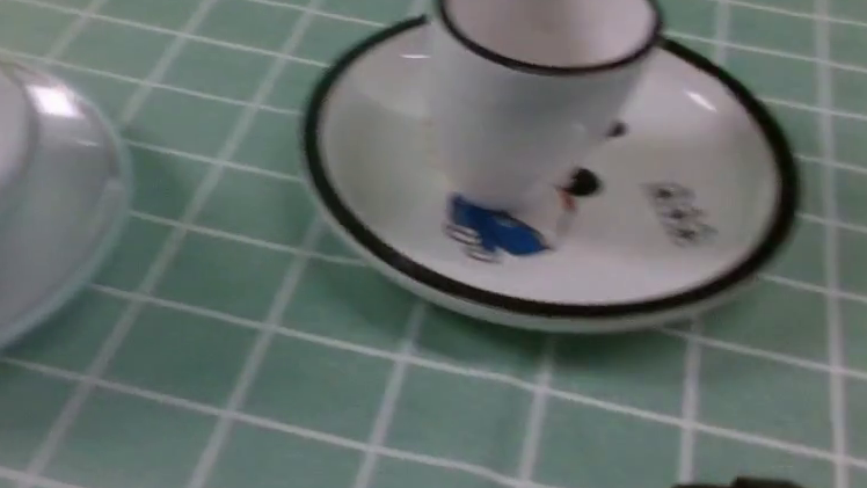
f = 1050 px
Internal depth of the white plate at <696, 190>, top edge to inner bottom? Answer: 2cm
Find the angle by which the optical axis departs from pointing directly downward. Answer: 47 degrees
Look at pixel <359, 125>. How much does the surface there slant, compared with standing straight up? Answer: 58 degrees
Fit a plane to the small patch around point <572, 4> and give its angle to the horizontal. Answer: 37 degrees
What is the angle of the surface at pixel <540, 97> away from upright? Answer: 13 degrees
